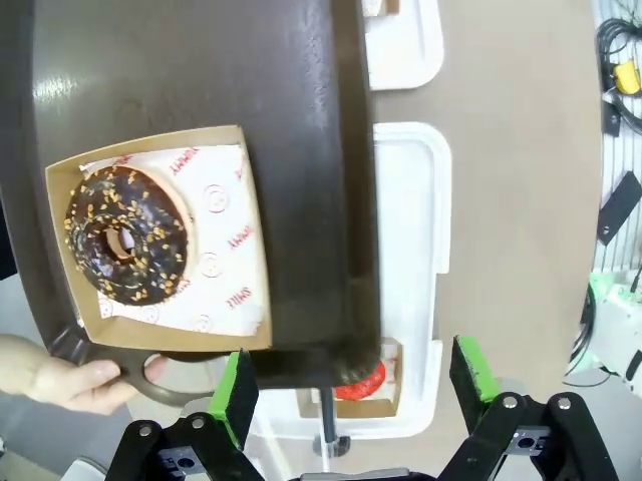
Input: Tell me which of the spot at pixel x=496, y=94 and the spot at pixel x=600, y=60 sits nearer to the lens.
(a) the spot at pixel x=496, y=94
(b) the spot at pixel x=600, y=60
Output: (a) the spot at pixel x=496, y=94
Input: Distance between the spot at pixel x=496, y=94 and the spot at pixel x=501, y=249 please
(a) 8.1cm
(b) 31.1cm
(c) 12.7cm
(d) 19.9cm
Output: (d) 19.9cm
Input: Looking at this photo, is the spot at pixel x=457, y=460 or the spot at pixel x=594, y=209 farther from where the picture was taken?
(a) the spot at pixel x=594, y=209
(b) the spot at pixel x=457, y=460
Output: (a) the spot at pixel x=594, y=209
